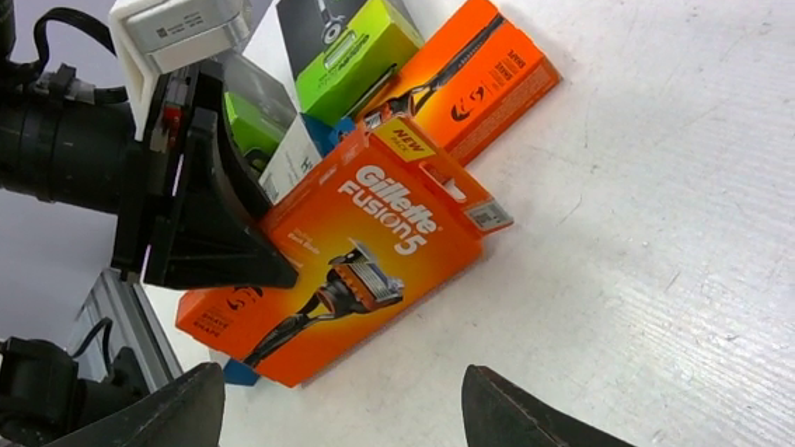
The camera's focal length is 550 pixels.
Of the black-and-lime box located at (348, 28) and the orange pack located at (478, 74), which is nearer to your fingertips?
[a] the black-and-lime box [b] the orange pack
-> b
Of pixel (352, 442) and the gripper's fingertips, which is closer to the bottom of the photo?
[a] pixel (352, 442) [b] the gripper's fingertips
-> a
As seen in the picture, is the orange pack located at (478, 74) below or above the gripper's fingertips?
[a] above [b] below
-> a
